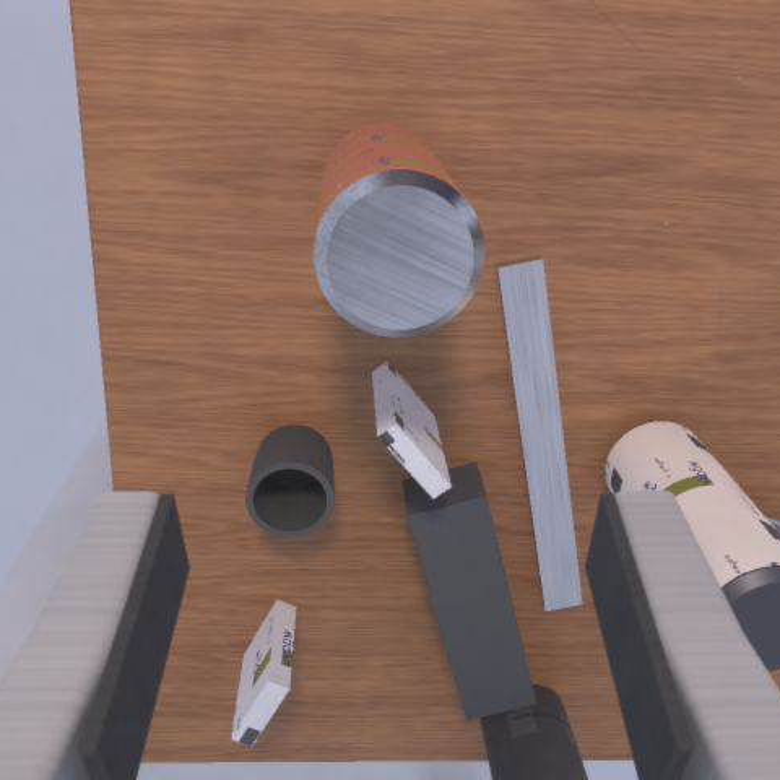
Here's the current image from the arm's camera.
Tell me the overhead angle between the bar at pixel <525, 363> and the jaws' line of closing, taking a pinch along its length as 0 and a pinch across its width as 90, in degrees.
79

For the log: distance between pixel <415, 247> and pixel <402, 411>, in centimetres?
12.8

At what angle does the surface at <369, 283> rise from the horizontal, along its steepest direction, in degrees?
0

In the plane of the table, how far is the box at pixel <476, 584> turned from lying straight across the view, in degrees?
76

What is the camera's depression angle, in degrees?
66

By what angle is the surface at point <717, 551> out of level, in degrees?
90

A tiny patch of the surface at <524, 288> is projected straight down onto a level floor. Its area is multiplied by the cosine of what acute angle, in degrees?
0

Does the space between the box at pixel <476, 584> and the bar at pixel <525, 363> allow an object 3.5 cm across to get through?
no

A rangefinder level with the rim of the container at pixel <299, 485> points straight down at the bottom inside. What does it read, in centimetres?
3.9

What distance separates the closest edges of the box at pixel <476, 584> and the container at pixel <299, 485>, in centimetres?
3.7

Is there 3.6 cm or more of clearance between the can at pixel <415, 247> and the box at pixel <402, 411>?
yes

